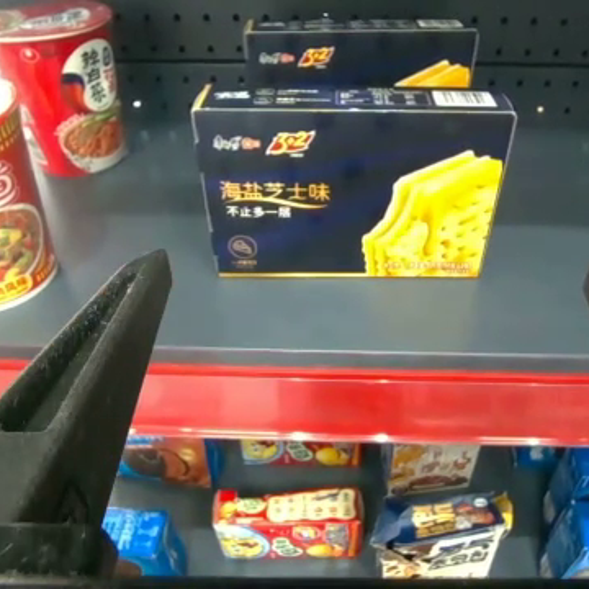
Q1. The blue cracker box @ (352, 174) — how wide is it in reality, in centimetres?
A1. roughly 10.2 cm

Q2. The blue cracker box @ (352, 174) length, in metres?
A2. close to 0.157 m

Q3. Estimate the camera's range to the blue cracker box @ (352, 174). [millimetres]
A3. 279 mm or so.

